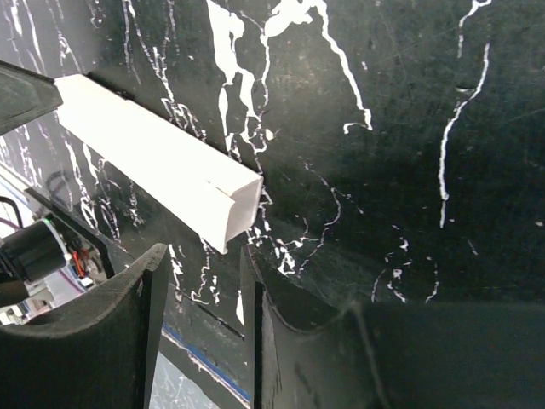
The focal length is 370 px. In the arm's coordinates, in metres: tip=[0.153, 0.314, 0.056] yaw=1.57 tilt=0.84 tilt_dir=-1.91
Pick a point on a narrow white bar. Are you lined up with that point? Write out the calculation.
Narrow white bar: pixel (202, 185)
Going straight down, the gripper lands at: (232, 232)
Gap right in the picture ≈ -0.019 m
Gap up in the picture ≈ 0.015 m
Picture right, in the arm's axes = (cos(yaw), sin(yaw)) = (cos(1.57), sin(1.57)) = (0.001, 1.000)
Picture up, in the arm's axes = (-sin(yaw), cos(yaw)) = (-1.000, 0.001)
Move = gap right × picture right + gap up × picture up = -0.019 × (0.001, 1.000) + 0.015 × (-1.000, 0.001) = (-0.015, -0.019) m
Target = tip + move = (0.153, 0.314) + (-0.015, -0.019) = (0.138, 0.295) m
Length of the move = √((-0.015)² + (-0.019)²) = 0.024 m
Lined up (within 0.02 m)? 0.024 ≥ 0.02, so no
